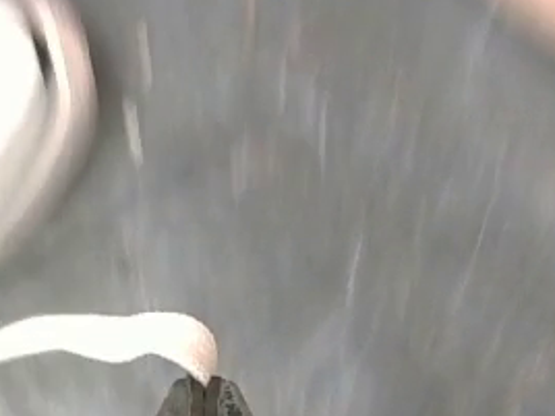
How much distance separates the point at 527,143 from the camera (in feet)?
0.98

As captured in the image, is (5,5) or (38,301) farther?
(38,301)

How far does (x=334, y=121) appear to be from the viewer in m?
0.29

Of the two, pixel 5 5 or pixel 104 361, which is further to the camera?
pixel 104 361

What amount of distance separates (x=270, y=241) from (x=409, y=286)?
52 mm

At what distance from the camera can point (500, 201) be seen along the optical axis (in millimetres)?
296

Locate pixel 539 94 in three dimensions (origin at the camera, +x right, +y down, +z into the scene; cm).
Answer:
(9.2, -4.0, 30.0)

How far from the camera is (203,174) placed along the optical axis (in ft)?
0.96

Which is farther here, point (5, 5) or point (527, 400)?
point (527, 400)

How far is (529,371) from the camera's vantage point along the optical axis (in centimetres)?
29.2

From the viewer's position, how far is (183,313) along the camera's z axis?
0.29 meters

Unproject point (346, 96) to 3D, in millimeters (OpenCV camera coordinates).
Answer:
(24, -39, 296)

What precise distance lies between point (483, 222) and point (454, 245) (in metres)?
0.01

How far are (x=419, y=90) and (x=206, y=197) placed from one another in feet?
0.28

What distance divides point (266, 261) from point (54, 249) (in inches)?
2.99

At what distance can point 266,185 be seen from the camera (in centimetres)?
29.2

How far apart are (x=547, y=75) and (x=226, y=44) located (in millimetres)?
115

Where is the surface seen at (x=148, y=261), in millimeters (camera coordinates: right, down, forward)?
(-47, 19, 288)

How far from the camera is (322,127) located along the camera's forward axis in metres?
0.29

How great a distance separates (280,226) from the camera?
291 mm

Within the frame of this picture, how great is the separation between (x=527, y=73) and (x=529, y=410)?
120mm
